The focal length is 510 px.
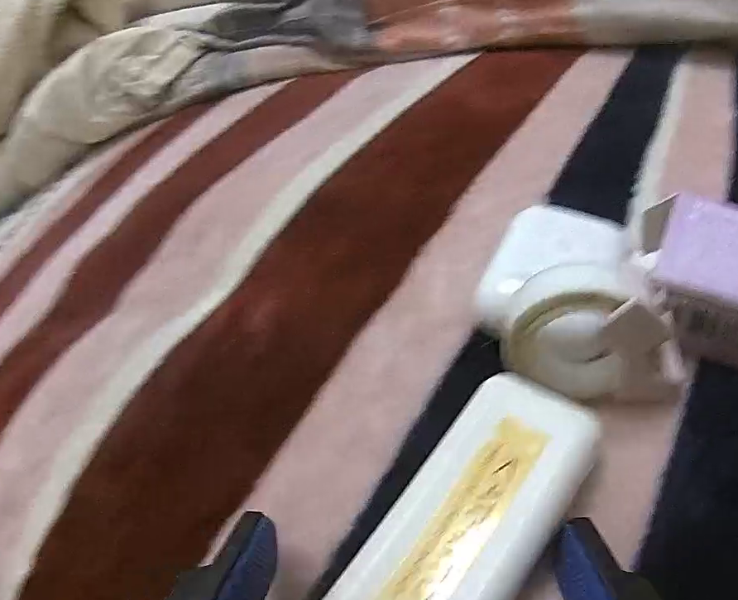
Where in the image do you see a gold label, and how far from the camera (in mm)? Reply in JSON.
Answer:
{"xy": [455, 558], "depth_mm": 97}

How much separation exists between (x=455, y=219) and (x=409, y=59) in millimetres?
229

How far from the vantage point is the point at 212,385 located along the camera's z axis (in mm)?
173

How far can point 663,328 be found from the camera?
108 millimetres

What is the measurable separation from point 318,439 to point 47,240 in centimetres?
34.6

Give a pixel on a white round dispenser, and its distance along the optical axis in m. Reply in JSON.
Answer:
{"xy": [579, 334], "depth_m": 0.119}

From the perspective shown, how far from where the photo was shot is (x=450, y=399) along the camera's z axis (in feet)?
0.461

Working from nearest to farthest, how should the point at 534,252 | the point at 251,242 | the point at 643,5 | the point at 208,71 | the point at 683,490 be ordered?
1. the point at 683,490
2. the point at 534,252
3. the point at 251,242
4. the point at 643,5
5. the point at 208,71

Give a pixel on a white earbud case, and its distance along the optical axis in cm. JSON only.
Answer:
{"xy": [546, 243], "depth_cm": 15.1}

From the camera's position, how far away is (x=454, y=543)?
9.9cm

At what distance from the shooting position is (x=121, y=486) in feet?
0.503

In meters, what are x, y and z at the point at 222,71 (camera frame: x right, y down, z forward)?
(-0.138, -0.218, 0.432)

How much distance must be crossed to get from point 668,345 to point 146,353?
19.1 cm

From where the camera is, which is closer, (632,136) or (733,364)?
(733,364)

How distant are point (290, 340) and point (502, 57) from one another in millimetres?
263

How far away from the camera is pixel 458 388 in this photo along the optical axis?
142 millimetres

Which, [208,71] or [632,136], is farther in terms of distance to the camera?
[208,71]

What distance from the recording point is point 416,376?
14.9cm

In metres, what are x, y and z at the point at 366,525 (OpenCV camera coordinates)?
(-0.001, 0.057, 0.121)

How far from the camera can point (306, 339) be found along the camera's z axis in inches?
6.84
